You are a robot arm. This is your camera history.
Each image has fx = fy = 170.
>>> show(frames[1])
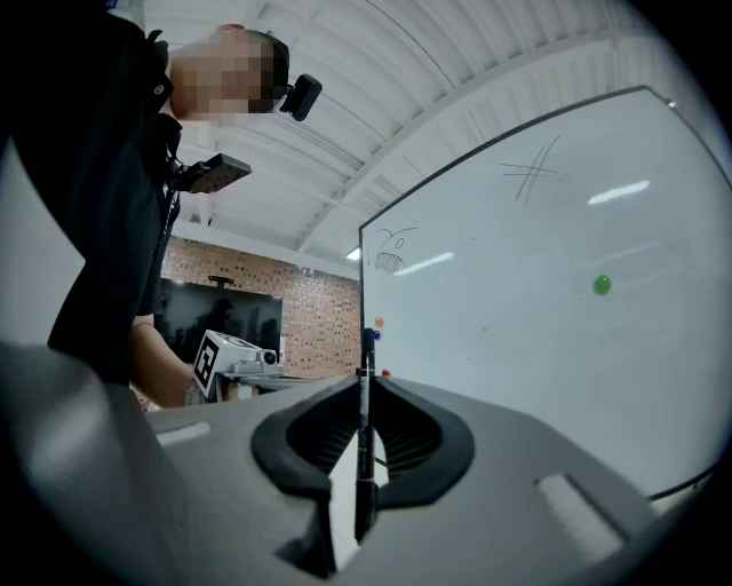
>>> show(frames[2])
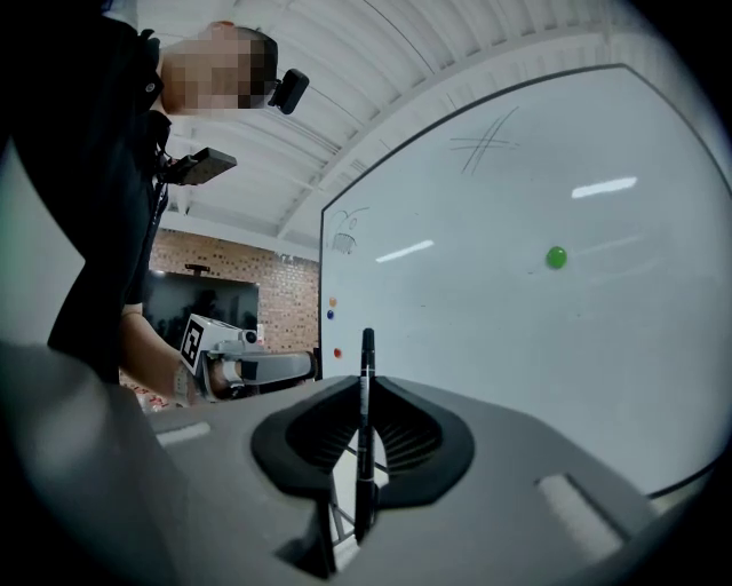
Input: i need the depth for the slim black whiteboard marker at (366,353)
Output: Roughly 12cm.
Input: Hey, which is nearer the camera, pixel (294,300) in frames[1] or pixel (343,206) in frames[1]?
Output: Pixel (343,206) in frames[1] is nearer.
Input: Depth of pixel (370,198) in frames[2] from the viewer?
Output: Close to 49cm.
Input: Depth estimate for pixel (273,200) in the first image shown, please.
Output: Somewhere near 179cm.
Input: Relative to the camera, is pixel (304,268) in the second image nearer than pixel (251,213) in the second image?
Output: No
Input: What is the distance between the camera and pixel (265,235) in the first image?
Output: 227cm or so.
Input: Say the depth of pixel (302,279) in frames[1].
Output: Roughly 262cm.
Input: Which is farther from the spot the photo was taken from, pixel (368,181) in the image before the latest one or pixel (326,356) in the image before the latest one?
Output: It would be pixel (326,356) in the image before the latest one.
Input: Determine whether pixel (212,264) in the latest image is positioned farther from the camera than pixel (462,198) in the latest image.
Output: Yes
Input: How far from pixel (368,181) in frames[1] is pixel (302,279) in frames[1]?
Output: About 175cm, straight-line.
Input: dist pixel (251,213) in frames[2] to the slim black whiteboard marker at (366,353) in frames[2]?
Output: ~274cm
